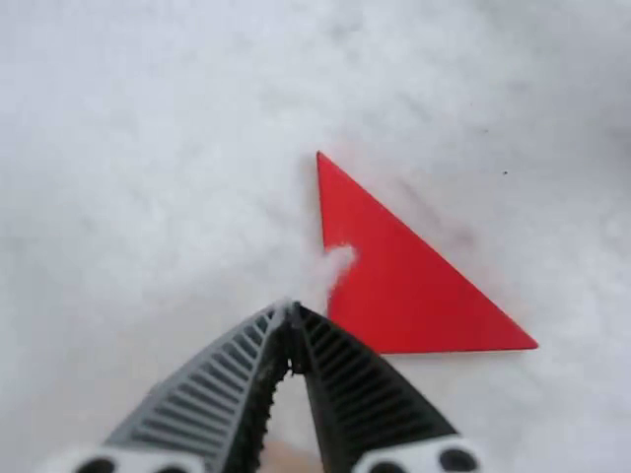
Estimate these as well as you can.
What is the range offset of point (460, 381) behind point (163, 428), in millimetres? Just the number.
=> 68
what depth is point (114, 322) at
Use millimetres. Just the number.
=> 159
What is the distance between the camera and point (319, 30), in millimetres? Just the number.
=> 140
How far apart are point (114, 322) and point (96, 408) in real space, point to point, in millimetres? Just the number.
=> 34
